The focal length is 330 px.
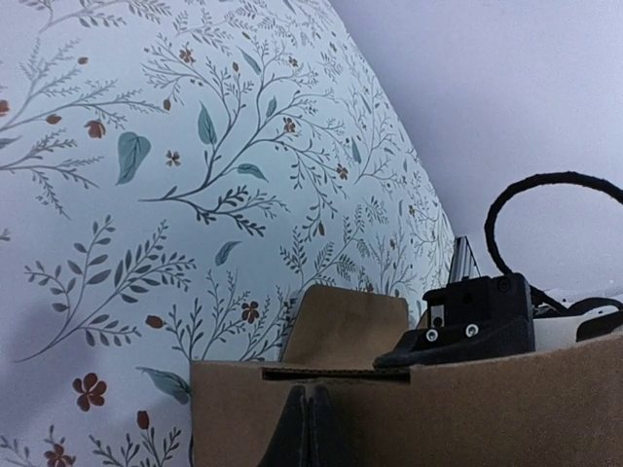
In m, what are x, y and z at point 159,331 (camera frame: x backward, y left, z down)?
(-0.148, 0.074, 0.051)

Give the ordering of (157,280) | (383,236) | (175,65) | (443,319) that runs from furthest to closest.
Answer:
(383,236) → (175,65) → (443,319) → (157,280)

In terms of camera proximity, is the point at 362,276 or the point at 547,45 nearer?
the point at 362,276

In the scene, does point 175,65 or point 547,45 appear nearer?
point 175,65

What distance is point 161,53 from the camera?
190mm

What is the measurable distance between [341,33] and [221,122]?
13.48 inches

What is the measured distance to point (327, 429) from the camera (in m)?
0.068

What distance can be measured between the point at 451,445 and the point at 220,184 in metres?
0.185

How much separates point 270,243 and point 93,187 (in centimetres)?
12.0

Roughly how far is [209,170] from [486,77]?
1.669 feet

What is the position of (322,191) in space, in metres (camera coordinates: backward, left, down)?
(-0.289, -0.012, -0.033)

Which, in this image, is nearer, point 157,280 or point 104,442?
point 104,442

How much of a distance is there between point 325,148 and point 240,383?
0.241m

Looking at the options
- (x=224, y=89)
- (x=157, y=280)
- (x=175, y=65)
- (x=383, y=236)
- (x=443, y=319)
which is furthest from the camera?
(x=383, y=236)

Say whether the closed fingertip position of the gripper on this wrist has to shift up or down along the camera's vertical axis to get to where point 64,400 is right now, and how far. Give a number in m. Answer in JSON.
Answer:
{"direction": "down", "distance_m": 0.021}

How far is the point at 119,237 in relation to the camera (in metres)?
0.145

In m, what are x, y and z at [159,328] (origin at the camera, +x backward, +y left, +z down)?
(-0.148, 0.074, 0.050)

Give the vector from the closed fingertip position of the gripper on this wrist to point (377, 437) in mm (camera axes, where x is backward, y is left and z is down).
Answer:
(9, -20, 9)

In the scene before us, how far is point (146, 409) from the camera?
0.129 metres

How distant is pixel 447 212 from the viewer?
0.639m

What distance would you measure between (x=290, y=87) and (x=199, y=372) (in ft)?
0.844

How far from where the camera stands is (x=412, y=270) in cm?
39.1

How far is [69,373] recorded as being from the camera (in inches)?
4.26

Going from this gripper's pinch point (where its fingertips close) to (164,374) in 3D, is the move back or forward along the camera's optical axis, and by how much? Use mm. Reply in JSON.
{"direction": "forward", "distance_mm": 50}

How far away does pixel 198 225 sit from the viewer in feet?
0.602

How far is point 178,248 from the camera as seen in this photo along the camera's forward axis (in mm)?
170

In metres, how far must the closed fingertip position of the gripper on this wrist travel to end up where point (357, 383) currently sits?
0.016
